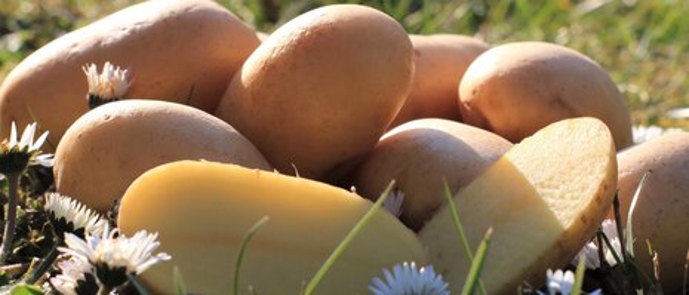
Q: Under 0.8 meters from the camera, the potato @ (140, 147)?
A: Yes.
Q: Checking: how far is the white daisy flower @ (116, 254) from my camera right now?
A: Roughly 0.393 meters.
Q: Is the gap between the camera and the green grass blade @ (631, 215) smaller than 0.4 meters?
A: No.
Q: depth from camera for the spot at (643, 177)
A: Roughly 0.485 meters.
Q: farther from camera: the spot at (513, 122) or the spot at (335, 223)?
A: The spot at (513, 122).
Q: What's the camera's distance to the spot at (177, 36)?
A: Roughly 0.539 meters.
